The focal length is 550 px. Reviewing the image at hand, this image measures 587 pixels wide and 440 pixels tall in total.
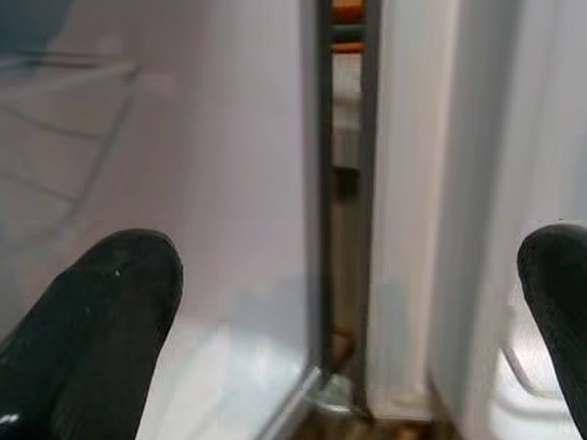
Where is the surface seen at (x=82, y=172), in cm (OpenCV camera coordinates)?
(-14.0, -3.2, 36.3)

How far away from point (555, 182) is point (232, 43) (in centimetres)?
16.7

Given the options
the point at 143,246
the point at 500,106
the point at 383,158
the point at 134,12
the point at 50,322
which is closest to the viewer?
the point at 50,322

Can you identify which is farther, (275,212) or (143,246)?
(275,212)

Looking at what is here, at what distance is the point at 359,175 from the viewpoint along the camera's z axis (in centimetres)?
27.0

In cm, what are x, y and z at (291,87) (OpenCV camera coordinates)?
(-0.1, -6.5, 26.3)

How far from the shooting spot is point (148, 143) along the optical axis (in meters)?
0.325

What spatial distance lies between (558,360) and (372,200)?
7.18 inches

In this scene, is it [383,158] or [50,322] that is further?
[383,158]

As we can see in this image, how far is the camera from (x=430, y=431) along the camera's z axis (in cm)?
32.1

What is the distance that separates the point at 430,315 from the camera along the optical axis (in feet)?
0.914

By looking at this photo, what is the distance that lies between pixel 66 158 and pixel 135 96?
0.081 meters

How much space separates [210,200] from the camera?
320 mm

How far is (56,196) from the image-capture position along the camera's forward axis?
37.2 cm

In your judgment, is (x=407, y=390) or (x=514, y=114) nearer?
(x=514, y=114)

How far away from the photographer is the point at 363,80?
247mm

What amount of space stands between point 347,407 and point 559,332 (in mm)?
272

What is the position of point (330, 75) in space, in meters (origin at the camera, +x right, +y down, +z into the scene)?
(0.018, -0.069, 0.257)

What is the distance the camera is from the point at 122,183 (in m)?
0.351

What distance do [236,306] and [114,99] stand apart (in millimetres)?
147

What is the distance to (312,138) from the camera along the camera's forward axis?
0.892 feet

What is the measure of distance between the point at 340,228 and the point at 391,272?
0.037 meters

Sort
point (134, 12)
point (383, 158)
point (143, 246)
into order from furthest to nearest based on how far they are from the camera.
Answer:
point (134, 12), point (383, 158), point (143, 246)
